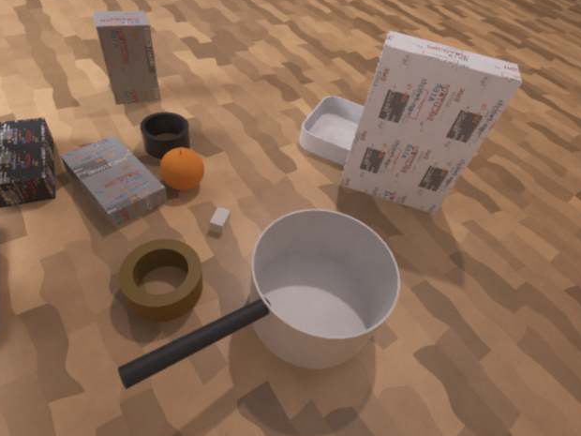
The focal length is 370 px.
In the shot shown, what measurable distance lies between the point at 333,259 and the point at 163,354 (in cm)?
33.7

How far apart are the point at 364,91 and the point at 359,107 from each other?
0.158 metres

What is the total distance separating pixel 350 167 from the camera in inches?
28.37

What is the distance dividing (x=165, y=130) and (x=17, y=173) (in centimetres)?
28.1

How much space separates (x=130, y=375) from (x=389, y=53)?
1.747ft

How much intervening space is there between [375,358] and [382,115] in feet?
1.277

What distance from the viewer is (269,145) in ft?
2.667

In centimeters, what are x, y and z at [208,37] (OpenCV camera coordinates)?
(-24.5, -54.0, 110.1)

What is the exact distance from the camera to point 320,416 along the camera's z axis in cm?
47.5

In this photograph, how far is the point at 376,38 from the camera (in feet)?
4.118

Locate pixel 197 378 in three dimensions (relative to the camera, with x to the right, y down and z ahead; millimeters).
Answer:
(-123, 211, 485)

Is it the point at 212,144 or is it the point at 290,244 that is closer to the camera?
the point at 290,244

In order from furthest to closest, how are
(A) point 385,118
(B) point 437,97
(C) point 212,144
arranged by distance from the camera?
(C) point 212,144
(A) point 385,118
(B) point 437,97

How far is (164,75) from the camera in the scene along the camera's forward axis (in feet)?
3.072

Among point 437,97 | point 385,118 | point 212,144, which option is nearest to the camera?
point 437,97

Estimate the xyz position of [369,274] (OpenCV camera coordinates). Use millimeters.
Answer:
(125, 88, 578)

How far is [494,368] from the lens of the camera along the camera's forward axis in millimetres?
549

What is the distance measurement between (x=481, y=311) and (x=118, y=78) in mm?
843

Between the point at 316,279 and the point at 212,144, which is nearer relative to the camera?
the point at 316,279

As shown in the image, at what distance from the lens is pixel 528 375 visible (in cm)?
54.9

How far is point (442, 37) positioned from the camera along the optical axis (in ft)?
4.414

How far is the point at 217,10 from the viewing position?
1228mm
